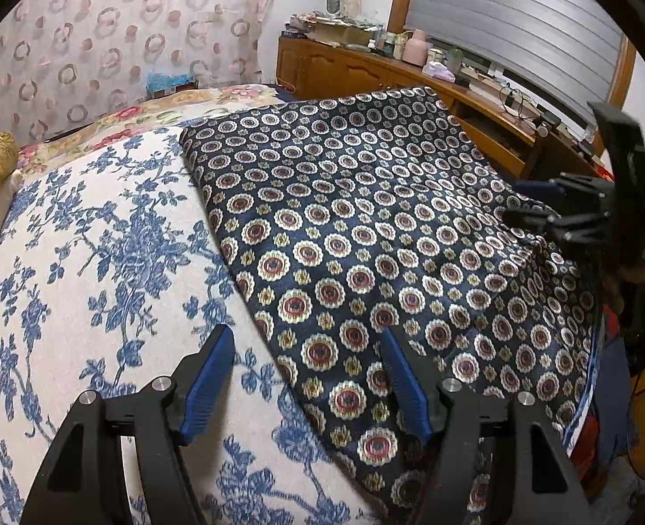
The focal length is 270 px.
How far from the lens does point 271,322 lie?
0.12 m

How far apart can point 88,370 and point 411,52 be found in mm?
1778

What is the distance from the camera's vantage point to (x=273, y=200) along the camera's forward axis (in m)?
0.17

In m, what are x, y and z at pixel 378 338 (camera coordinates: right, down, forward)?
(0.026, 0.035, 0.122)

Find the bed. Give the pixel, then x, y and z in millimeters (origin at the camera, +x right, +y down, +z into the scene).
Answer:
(92,253), at (-149, -6, 132)

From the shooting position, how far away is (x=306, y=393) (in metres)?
0.10

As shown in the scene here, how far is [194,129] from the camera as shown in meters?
0.20

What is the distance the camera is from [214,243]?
0.512 ft

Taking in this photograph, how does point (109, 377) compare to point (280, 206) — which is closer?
point (109, 377)

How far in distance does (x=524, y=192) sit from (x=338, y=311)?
24.8 cm

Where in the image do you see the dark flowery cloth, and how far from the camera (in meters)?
(358,240), 0.157 meters

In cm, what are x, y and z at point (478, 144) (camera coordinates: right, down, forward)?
(67.9, -50.1, 96.1)

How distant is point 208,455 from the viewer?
8.4 cm

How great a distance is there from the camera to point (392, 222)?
0.569 ft

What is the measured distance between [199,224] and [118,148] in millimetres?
171

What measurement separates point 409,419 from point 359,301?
0.07m

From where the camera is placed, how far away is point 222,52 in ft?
4.58

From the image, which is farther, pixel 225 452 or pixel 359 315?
pixel 359 315

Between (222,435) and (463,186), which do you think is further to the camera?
(463,186)
